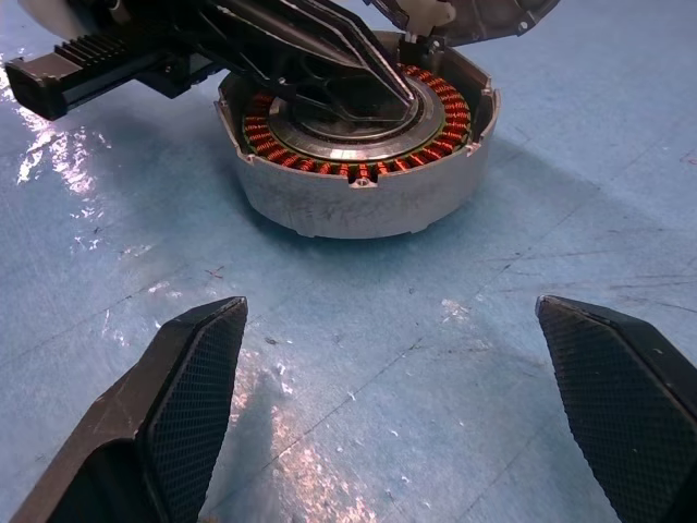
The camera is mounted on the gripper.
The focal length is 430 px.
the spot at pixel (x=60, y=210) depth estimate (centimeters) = 15.7
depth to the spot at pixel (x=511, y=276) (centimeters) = 13.7
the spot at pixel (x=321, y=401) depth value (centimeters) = 11.3
